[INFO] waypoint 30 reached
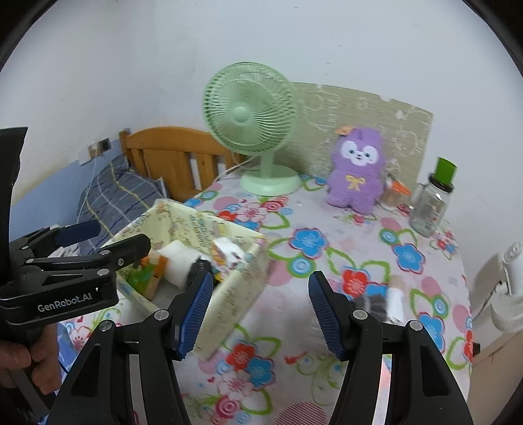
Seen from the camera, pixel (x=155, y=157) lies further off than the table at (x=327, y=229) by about 523 millimeters.
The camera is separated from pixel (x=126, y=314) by 242 millimeters.
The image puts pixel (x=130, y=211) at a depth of 770 millimeters.
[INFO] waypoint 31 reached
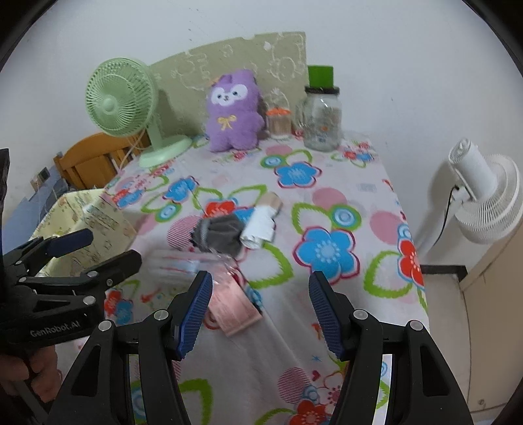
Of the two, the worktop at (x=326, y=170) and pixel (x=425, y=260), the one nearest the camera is the worktop at (x=326, y=170).
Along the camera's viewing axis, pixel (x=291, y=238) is 246 millimeters out.
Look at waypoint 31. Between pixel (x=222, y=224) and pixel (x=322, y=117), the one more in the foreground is pixel (x=222, y=224).
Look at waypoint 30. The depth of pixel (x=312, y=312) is 257 millimeters.
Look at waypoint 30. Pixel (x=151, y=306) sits 164 millimeters from the camera.
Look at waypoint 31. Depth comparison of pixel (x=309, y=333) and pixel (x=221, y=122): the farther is pixel (x=221, y=122).
